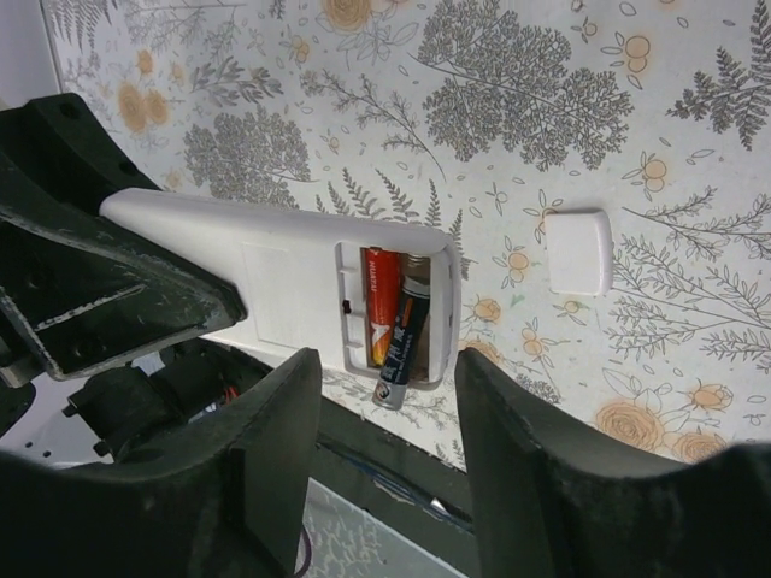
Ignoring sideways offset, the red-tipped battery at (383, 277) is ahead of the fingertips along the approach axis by 0.021 m.
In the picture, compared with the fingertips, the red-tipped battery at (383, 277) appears higher.
